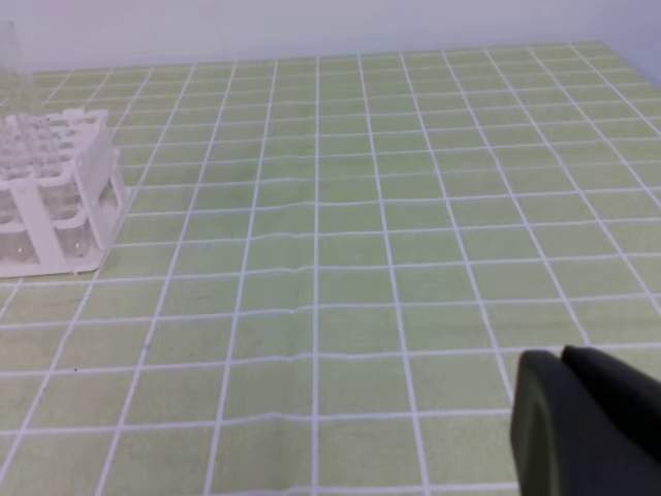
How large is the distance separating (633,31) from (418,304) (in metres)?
0.553

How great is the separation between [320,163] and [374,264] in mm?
144

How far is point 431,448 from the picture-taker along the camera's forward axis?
0.279m

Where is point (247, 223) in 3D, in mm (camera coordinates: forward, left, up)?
(439, 50, 30)

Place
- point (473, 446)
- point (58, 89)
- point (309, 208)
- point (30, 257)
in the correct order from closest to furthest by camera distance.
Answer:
point (473, 446) → point (30, 257) → point (309, 208) → point (58, 89)

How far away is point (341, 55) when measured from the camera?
0.721m

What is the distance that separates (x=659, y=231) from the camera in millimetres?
404

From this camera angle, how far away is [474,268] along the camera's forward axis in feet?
1.257

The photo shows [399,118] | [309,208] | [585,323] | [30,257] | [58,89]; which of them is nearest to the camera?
[585,323]

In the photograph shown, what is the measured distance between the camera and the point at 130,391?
1.043 feet

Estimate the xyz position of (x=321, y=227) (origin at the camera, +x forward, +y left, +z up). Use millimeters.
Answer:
(429, -2, 26)

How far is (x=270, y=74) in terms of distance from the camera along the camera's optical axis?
0.682m

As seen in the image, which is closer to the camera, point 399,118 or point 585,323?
point 585,323

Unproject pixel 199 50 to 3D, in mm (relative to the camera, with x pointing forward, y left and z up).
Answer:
(730, 137, 249)

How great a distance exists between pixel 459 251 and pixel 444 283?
0.117 ft

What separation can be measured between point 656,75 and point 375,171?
1.461 ft

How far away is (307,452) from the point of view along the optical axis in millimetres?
281

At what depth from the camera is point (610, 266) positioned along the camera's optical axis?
37.8 cm

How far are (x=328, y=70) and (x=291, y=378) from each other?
45.6 cm

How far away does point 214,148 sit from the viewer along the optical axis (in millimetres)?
541

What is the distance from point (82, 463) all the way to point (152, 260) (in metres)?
0.155

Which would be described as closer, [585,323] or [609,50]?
[585,323]

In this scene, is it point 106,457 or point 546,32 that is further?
point 546,32
